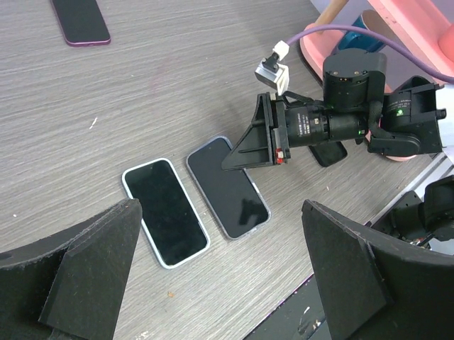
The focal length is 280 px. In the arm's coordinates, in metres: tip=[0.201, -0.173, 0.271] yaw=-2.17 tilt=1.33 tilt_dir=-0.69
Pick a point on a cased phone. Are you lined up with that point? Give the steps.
Cased phone: at (165, 212)
Going straight down, the gripper lands at: (156, 263)
Gap right in the picture ≈ 0.004 m
Gap up in the picture ≈ 0.067 m
Picture right, in the arm's axes = (cos(yaw), sin(yaw)) = (cos(-2.17), sin(-2.17)) = (-0.564, -0.826)
Picture up, in the arm's axes = (-sin(yaw), cos(yaw)) = (0.826, -0.564)
Move = gap right · picture right + gap up · picture up = 0.004 · (-0.564, -0.826) + 0.067 · (0.826, -0.564) = (0.053, -0.041) m
Goal = tip + move = (0.201, -0.173) + (0.053, -0.041) = (0.254, -0.214) m
Distance to move = √(0.053² + (-0.041)²) = 0.067 m
Lined up (within 0.02 m)? 0.067 ≥ 0.02, so no
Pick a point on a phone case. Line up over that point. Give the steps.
Phone case: at (267, 216)
Going straight down, the gripper lands at: (156, 263)
Gap right in the picture ≈ 0.167 m
Gap up in the picture ≈ 0.079 m
Picture right, in the arm's axes = (cos(yaw), sin(yaw)) = (cos(-2.17), sin(-2.17)) = (-0.564, -0.826)
Picture up, in the arm's axes = (-sin(yaw), cos(yaw)) = (0.826, -0.564)
Move = gap right · picture right + gap up · picture up = 0.167 · (-0.564, -0.826) + 0.079 · (0.826, -0.564) = (-0.029, -0.182) m
Goal = tip + move = (0.201, -0.173) + (-0.029, -0.182) = (0.172, -0.355) m
Distance to move = √((-0.029)² + (-0.182)²) = 0.184 m
Lined up before the move (within 0.02 m)? 0.184 ≥ 0.02, so no
